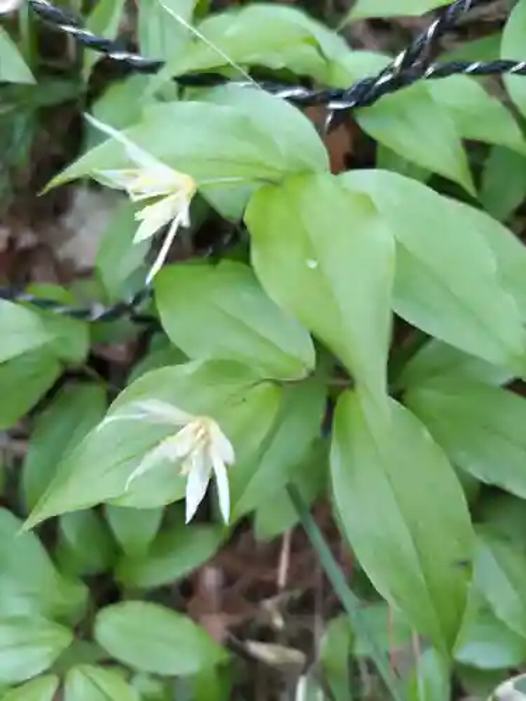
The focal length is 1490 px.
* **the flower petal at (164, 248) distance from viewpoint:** 302 millimeters
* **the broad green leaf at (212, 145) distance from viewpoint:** 318 millimeters
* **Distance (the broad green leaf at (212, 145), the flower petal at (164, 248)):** 30 millimeters
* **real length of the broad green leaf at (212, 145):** 58 millimeters
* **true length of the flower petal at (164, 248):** 16 millimeters
